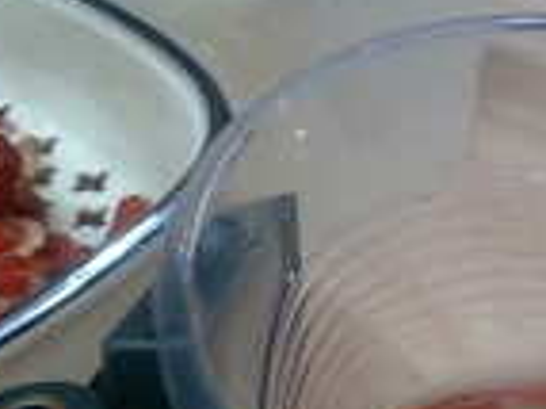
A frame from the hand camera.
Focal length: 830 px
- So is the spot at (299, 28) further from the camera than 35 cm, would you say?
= No.
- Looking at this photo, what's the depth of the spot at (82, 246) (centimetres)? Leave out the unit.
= 16.0
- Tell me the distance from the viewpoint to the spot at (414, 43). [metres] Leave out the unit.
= 0.111
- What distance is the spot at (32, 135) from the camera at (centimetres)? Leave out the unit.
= 19.0
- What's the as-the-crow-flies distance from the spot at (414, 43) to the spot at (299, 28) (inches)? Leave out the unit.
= 4.4
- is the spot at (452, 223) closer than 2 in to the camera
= No.
